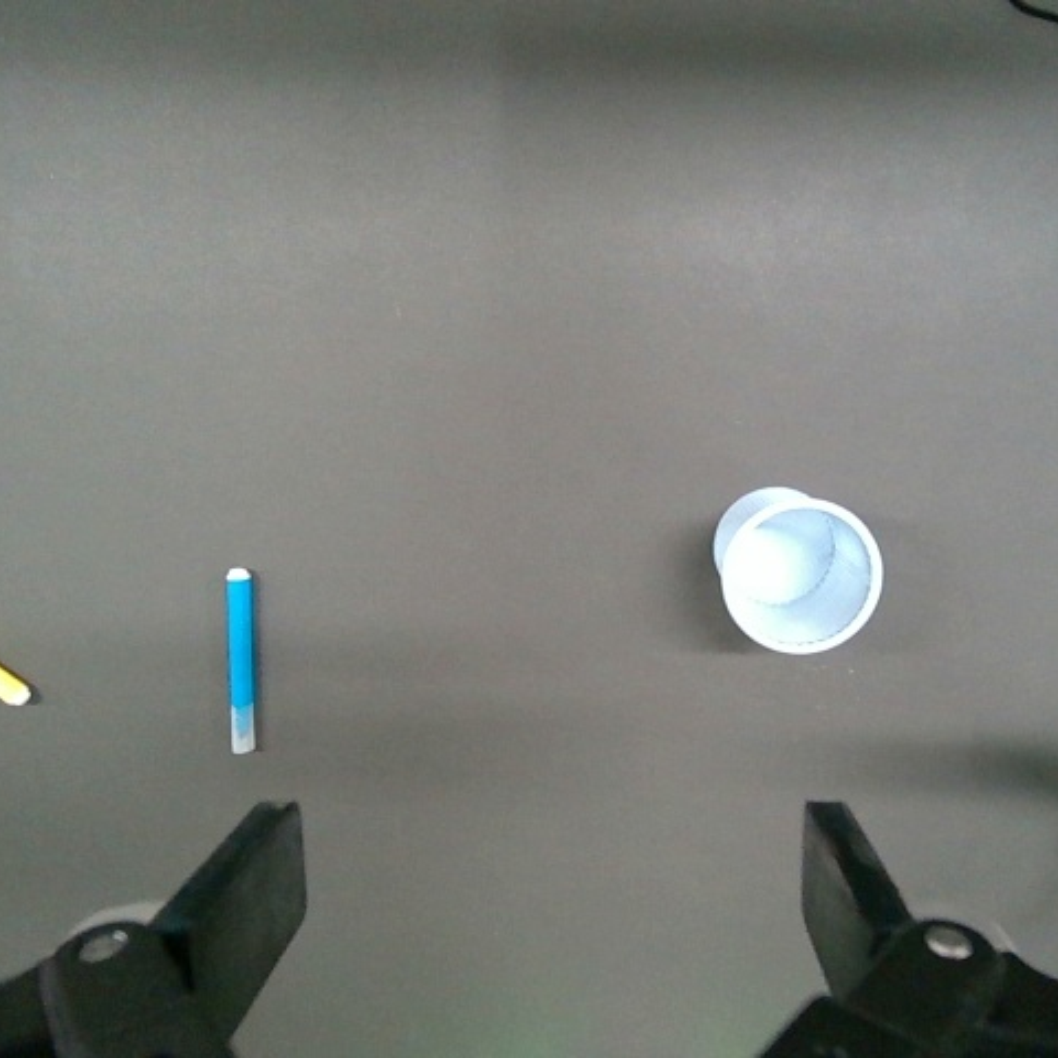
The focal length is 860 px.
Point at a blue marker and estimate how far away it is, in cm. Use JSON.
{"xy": [241, 583], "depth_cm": 58.6}
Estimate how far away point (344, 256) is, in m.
0.557
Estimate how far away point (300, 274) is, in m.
0.560
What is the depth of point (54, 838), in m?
0.630
